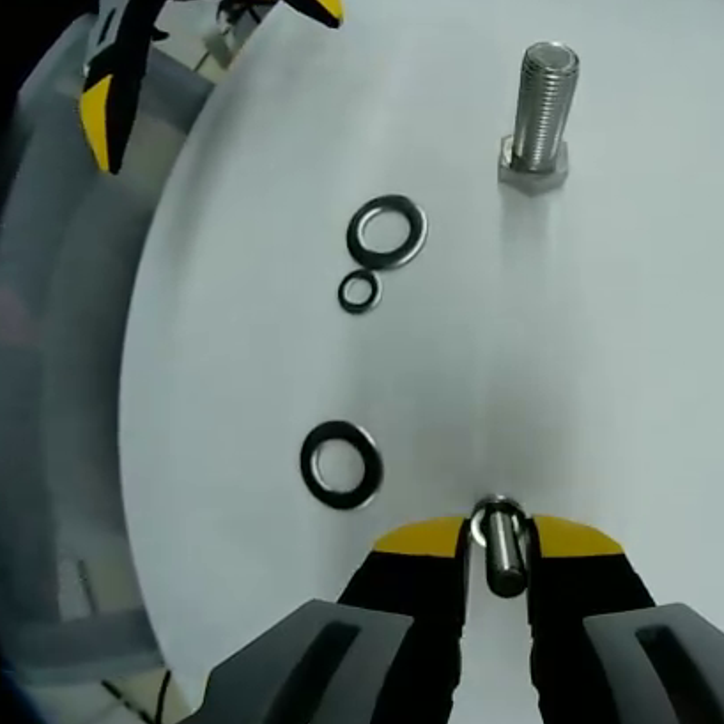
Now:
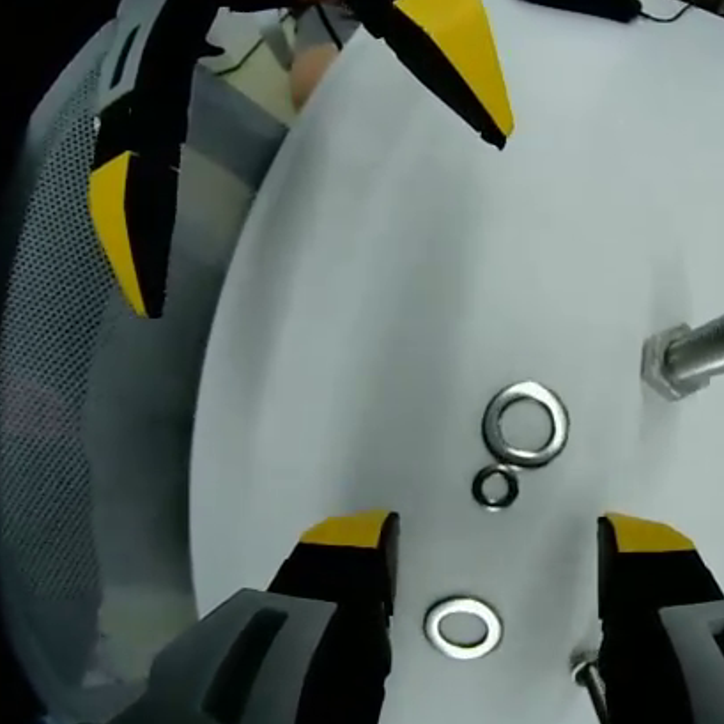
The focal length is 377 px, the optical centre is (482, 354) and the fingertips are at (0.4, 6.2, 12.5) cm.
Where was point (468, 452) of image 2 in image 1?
[335, 266]
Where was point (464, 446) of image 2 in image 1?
[332, 261]
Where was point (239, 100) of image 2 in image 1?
[183, 70]
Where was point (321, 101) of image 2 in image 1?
[246, 57]
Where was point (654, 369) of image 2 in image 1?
[507, 168]
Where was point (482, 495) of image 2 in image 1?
[345, 300]
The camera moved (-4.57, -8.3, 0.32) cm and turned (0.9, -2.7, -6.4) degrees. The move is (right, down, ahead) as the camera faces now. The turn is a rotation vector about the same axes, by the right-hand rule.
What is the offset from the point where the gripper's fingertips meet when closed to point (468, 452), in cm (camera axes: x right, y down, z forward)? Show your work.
In image 1: (335, 266)
Lens distortion: small
Without the rotation = (335, 266) rotated by (-0.9, 2.7, 6.4) degrees = (366, 259)
Disparity in y = 259 - 452 = -193 px
Pixels from centre = 259 - 354 = -95 px
Depth = (focal length · move down - pixels from centre · move ahead) / disparity = (377 · (-8.3) - (-95) · 0.32) / (-193) = (-3129.1 - (-30.4)) / (-193) = -3098.7 / (-193) = 16.1 cm
Right of the camera = (x - centre x) · depth / focal length = (468 - 482) · 16.1 / 377 = -0.6 cm
Down from the camera = (y - centre y) · depth / focal length = (452 - 354) · 16.1 / 377 = 4.2 cm
Offset = (right, down, depth) - fingertips = (-0.6, 4.2, 16.1) - (0.4, 6.2, 12.5) = (-1.0, -2.0, 3.6) cm
Between the fingers? no
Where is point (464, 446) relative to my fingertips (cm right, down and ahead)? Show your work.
In image 1: (332, 261)
Lens distortion: small
Without the rotation = (332, 261) rotated by (-0.9, 2.7, 6.4) degrees = (363, 254)
Disparity in y = 254 - 446 = -192 px
Pixels from centre = 254 - 354 = -100 px
Depth = (focal length · move down - pixels from centre · move ahead) / disparity = (377 · (-8.3) - (-100) · 0.32) / (-192) = (-3129.1 - (-32)) / (-192) = -3097.1 / (-192) = 16.1 cm
Right of the camera = (x - centre x) · depth / focal length = (464 - 482) · 16.1 / 377 = -0.8 cm
Down from the camera = (y - centre y) · depth / focal length = (446 - 354) · 16.1 / 377 = 3.9 cm
Offset = (right, down, depth) - fingertips = (-0.8, 3.9, 16.1) - (0.4, 6.2, 12.5) = (-1.2, -2.3, 3.6) cm
Between the fingers? no
